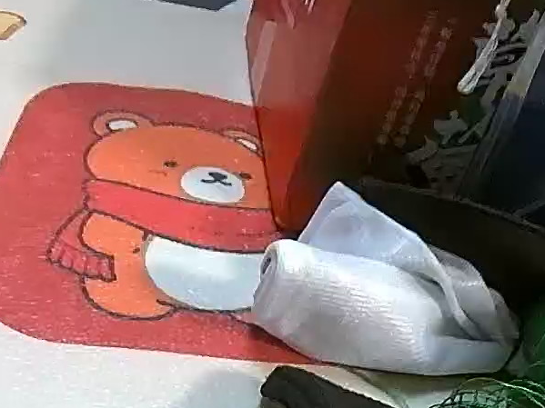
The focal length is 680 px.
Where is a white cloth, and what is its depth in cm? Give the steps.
Position in the image: (360, 293)
Edge pixels: (349, 364), (425, 243)
Span in the image = sqrt((425 - 349)^2 + (364 - 243)^2) = 143 px
Physical span ≈ 4.4 cm
Depth = focal length * physical span / span in the image = 680 * 4.4 / 143 = 20.9 cm
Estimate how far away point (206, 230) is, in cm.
24.6
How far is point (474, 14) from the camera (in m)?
0.21
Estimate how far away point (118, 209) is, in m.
0.24
